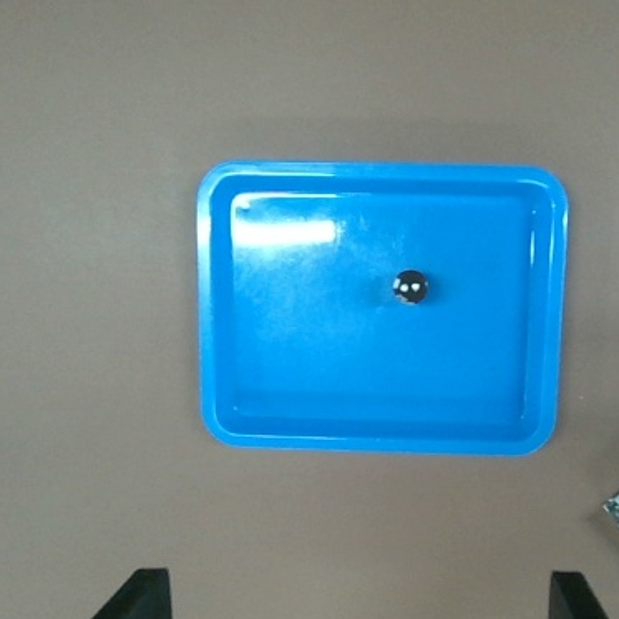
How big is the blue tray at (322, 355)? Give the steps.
True size ~ 33.3 cm
Edge pixels: (199, 304), (561, 311)
Apparent size = sqrt((561 - 199)**2 + (311 - 304)**2) = 362 px
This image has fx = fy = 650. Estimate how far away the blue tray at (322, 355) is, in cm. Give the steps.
Depth = focal length * true size / apparent size = 650 * 33.3 / 362 = 59.8 cm
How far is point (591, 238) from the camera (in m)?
0.606
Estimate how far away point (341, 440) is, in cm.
61.5
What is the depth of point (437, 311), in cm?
61.8
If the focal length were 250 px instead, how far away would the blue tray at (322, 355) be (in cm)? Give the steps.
Depth = focal length * true size / apparent size = 250 * 33.3 / 362 = 23.0 cm
